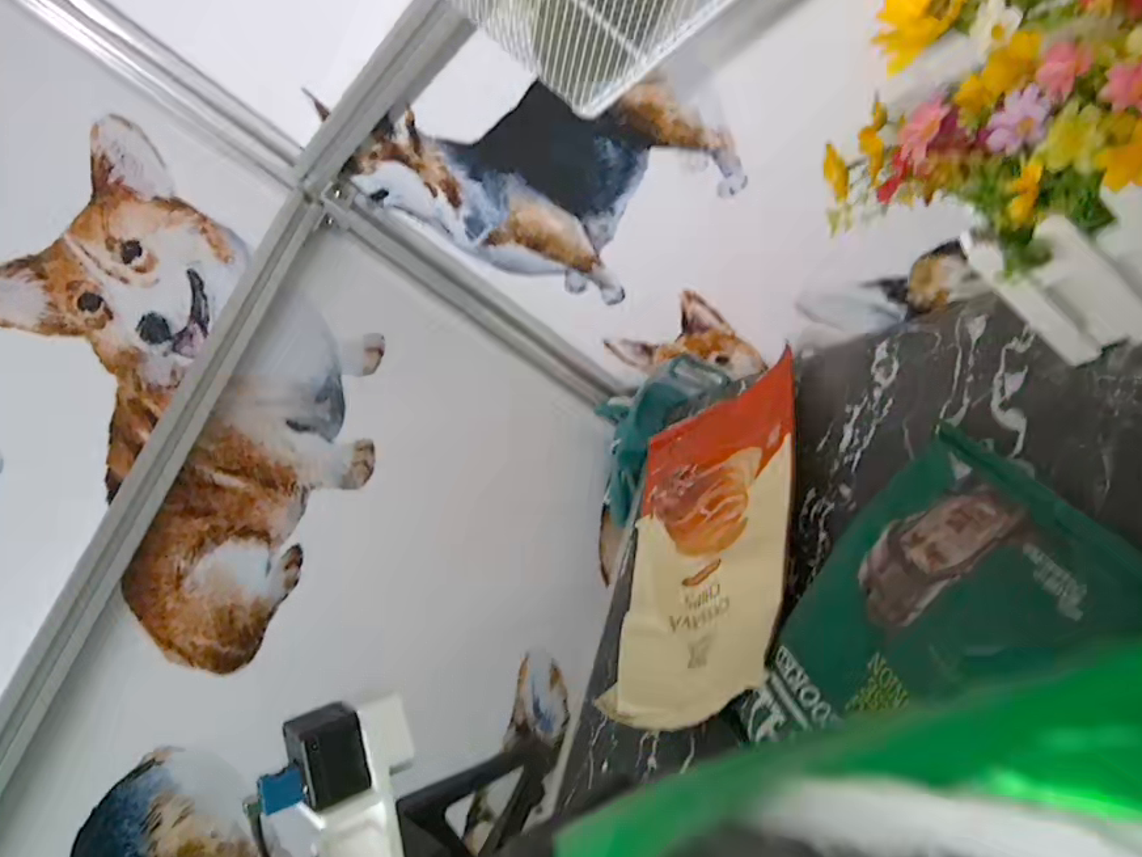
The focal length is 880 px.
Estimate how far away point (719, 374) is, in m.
0.901
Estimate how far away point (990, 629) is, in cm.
50.1
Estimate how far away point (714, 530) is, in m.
0.759
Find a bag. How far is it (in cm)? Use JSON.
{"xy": [719, 465], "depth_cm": 79.3}
